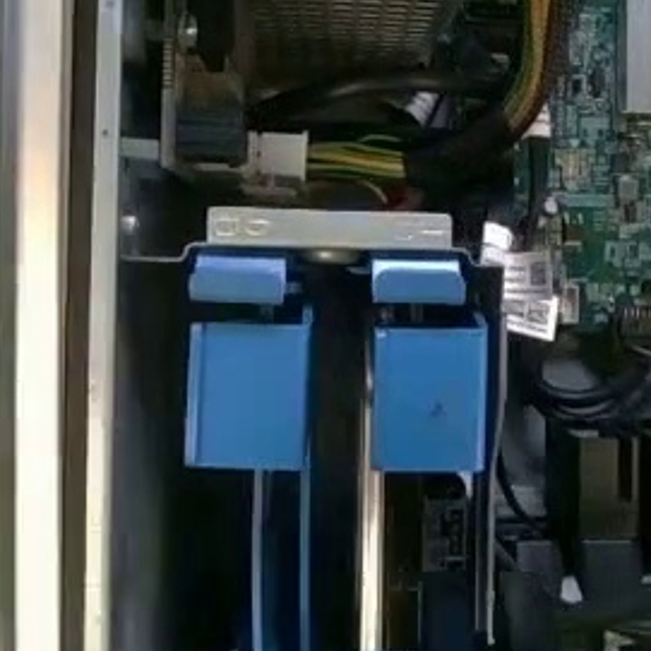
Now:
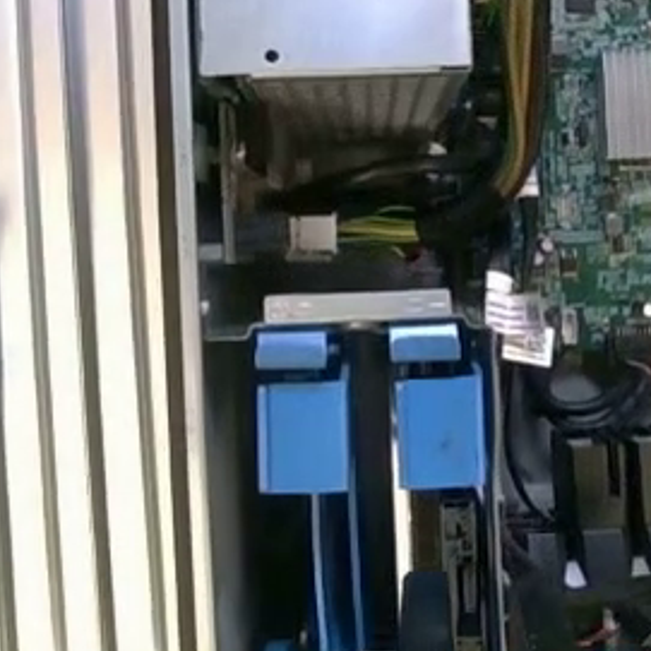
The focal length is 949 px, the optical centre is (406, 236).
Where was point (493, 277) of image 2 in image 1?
[492, 230]
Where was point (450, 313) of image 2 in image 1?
[451, 246]
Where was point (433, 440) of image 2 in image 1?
[420, 407]
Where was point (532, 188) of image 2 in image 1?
[542, 127]
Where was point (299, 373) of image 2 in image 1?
[248, 310]
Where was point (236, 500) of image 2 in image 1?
[155, 476]
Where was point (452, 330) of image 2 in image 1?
[454, 266]
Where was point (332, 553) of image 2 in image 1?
[276, 552]
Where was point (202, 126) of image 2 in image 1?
out of view
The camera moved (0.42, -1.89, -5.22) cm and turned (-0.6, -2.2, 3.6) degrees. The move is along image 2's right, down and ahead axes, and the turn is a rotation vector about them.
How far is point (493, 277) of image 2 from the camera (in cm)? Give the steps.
In image 1: (492, 230)
Lens distortion: small
Without the rotation = (492, 230) rotated by (0.6, 2.2, -3.6) degrees = (528, 213)
Shift in y = 213 − 277 = -64 px
Pixels from centre = 213 − 236 = -23 px
Depth = (focal length × move down − pixels from centre × move ahead) / shift = (949 × (-1.89) − (-23) × (-5.22)) / (-64) = (-1793.61 − 120.06) / (-64) = -1913.67 / (-64) = 29.9 cm
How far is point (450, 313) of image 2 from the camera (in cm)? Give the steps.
In image 1: (451, 246)
Lens distortion: small
Without the rotation = (451, 246) rotated by (0.6, 2.2, -3.6) degrees = (488, 232)
Shift in y = 232 − 313 = -81 px
Pixels from centre = 232 − 236 = -4 px
Depth = (focal length × move down − pixels from centre × move ahead) / shift = (949 × (-1.89) − (-4) × (-5.22)) / (-81) = (-1793.61 − 20.88) / (-81) = -1814.49 / (-81) = 22.4 cm
